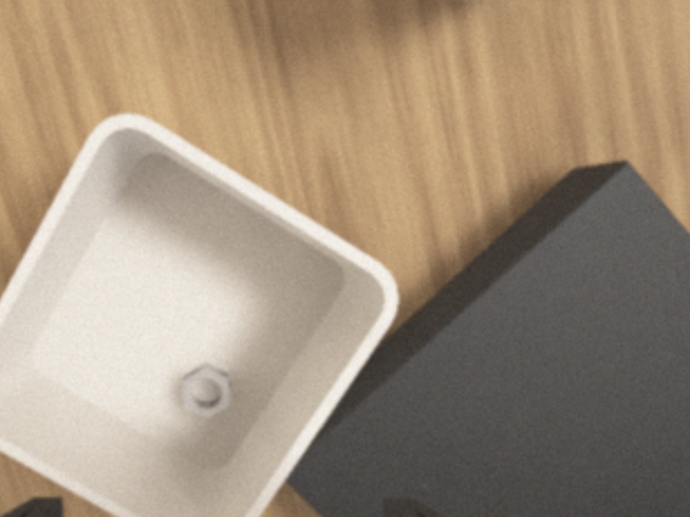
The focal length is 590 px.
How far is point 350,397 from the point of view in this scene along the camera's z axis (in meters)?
0.194

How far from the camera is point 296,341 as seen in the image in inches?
8.14

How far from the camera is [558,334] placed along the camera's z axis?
19.6cm

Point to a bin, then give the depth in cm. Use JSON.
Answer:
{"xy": [164, 321], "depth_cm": 19.7}

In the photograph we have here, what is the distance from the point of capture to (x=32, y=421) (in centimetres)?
15.5

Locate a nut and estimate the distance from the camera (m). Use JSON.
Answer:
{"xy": [196, 401], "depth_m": 0.196}

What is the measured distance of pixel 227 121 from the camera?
201 mm

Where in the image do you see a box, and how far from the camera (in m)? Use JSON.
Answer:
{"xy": [610, 428], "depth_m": 0.202}

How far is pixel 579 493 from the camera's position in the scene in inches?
7.93
